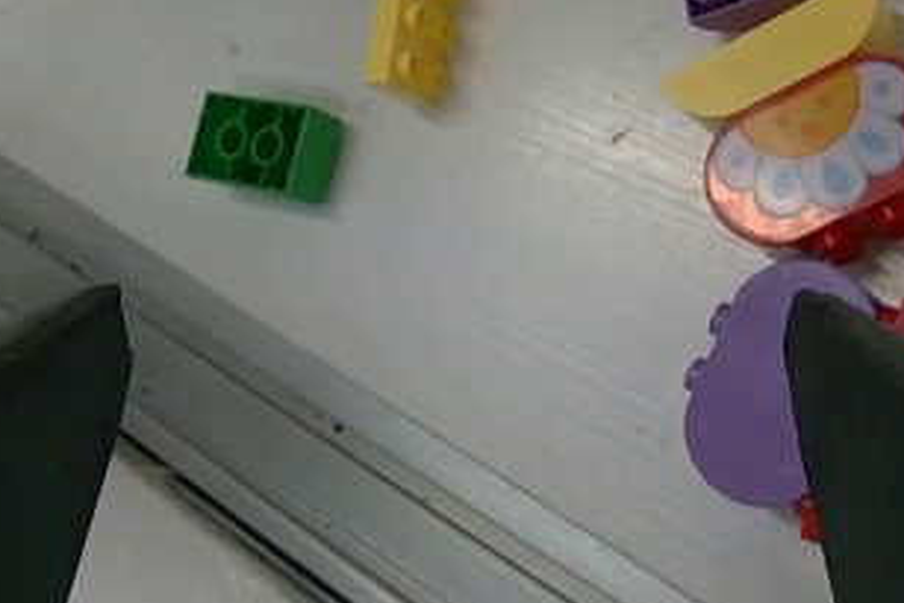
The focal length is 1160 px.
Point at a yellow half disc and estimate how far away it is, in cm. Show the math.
Position in the image: (778, 51)
Edges: (680, 109), (888, 5)
Size in the image = sqrt((888 - 680)**2 + (109 - 5)**2) = 233 px
Actual size ~ 6.0 cm
Depth = focal length * actual size / size in the image = 1160 * 6.0 / 233 = 29.9 cm
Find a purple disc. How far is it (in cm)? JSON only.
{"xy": [761, 392], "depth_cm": 28.7}
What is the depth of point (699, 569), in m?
0.317
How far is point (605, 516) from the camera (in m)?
0.333
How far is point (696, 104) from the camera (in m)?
0.314
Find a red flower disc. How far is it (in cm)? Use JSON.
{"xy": [831, 151], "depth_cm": 29.3}
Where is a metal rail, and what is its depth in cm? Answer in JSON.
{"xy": [410, 504], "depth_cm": 37.0}
